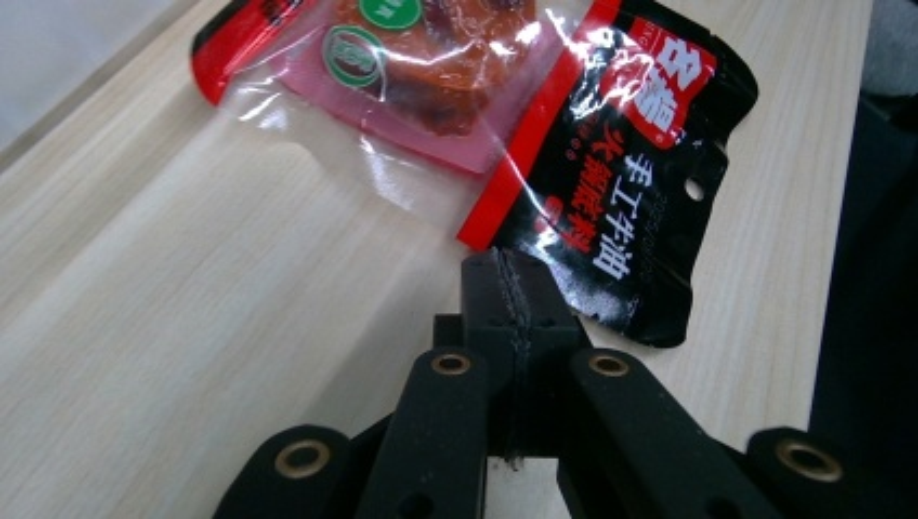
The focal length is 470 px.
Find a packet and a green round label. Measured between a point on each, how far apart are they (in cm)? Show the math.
Packet: at (574, 102), depth: about 13.9 cm
Green round label: at (351, 48), depth: about 13.2 cm
Offset across the image: about 6.6 cm
Depth offset = 13.9 - 13.2 = 0.7 cm
Total distance = sqrt(offset across the image^2 + depth offset^2) = sqrt(6.6^2 + 0.7^2) = 6.6 cm
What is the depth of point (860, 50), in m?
0.200
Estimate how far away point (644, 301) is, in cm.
13.0
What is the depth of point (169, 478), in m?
0.100
